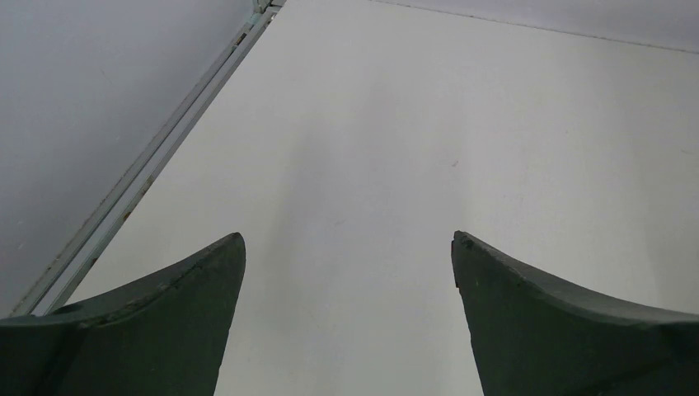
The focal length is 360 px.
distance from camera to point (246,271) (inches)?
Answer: 9.9 in
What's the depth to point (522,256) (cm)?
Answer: 26.2 cm
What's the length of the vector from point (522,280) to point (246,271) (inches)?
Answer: 7.9 in
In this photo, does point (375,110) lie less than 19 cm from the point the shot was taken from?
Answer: No
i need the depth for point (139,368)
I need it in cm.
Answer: 7.4 cm
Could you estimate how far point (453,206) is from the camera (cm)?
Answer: 28.6 cm
